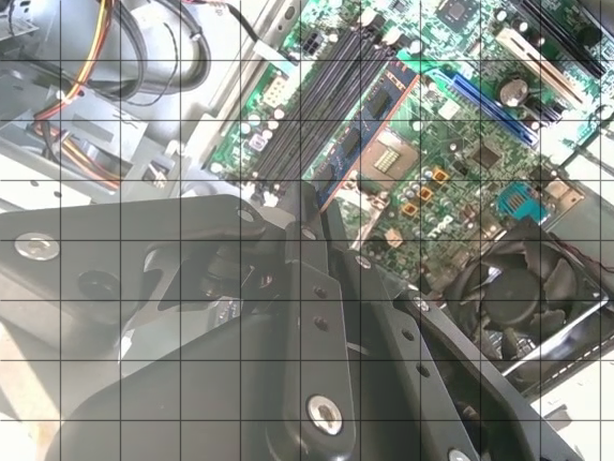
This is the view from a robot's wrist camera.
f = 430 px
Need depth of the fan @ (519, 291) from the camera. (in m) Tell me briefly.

0.301 m.

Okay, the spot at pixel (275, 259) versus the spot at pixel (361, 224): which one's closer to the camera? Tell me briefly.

Going with the spot at pixel (275, 259).

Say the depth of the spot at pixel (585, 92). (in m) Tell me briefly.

About 0.323 m from the camera.

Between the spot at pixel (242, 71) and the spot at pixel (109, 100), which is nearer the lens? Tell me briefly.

I'd say the spot at pixel (109, 100).

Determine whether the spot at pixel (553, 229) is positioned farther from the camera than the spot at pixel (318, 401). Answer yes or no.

yes

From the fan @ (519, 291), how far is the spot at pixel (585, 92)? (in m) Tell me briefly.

About 0.162 m, straight-line.

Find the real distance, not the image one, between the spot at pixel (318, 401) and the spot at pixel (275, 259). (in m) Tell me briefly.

0.049 m

